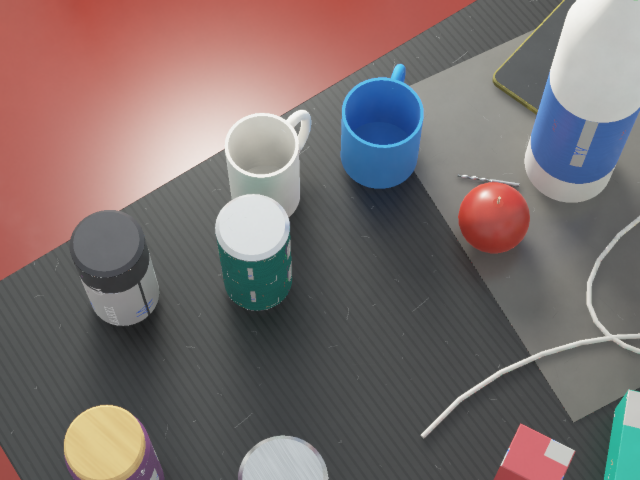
### whether the jar at pixel <110, 447> is farther from the viewer than the mug at pixel <267, 154>
(yes/no)
No.

### Is the surface at <207, 141> nearer to the camera than the surface at <247, 157>, or the other way round?
surface at <247, 157>

### Give the depth of the can at pixel <255, 251> relative to the camera. I need it in m. A rough figure will do. Digits only.
1.1

### Is it the case that the surface at <151, 104> is closer to the camera than the surface at <253, 243>? (yes/no)
No.

### Depth reading at the surface at <505, 212>, in m? A rough figure will do. Digits only.
1.2

### Is the surface at <96, 441> or the surface at <363, 48> the nearer one?
surface at <96, 441>

